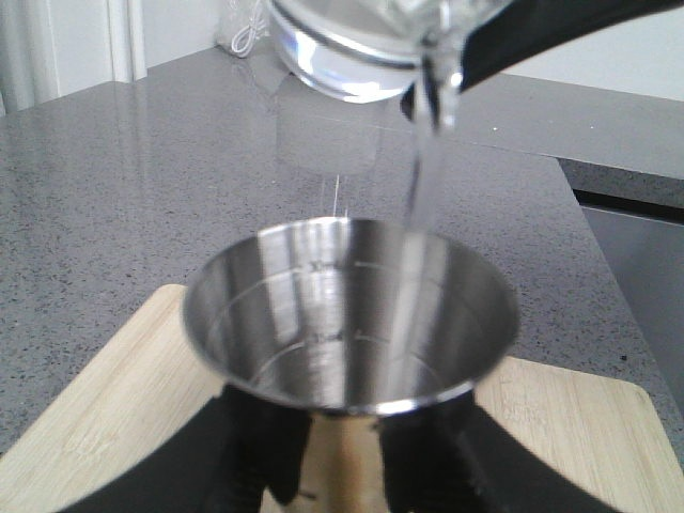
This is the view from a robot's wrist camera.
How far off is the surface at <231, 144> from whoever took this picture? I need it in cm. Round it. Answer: approximately 59 centimeters
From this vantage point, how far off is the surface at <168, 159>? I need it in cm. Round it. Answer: approximately 53 centimeters
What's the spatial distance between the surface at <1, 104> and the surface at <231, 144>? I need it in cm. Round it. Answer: approximately 26 centimeters
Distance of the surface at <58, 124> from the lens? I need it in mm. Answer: approximately 581 millimeters
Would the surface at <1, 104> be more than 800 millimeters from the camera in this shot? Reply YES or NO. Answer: NO
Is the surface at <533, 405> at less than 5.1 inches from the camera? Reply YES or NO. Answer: NO
